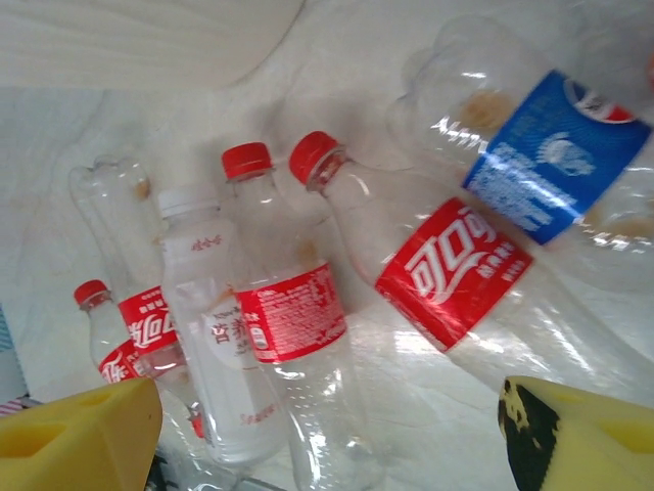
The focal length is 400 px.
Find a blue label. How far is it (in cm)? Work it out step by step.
Position in the image: (568, 142)
Edges: (508, 120), (603, 192)
Size in the image = √((603 − 508)² + (192 − 120)²) = 119 px
Real size ≈ 4.0 cm
Depth = focal length × real size / size in the image = 400 × 4.0 / 119 = 13.4 cm
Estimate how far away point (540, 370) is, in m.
0.177
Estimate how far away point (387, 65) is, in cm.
22.1
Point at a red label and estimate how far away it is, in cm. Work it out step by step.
Position in the image: (455, 268)
Edges: (408, 319), (491, 228)
Size in the image = √((491 − 408)² + (319 − 228)²) = 123 px
Real size ≈ 5.4 cm
Depth = focal length × real size / size in the image = 400 × 5.4 / 123 = 17.6 cm
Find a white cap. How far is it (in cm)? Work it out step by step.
Position in the image: (191, 196)
Edges: (158, 204), (216, 193)
Size in the image = √((216 − 158)² + (204 − 193)²) = 59 px
Real size ≈ 4.0 cm
Depth = focal length × real size / size in the image = 400 × 4.0 / 59 = 27.1 cm
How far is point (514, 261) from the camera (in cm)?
16.8
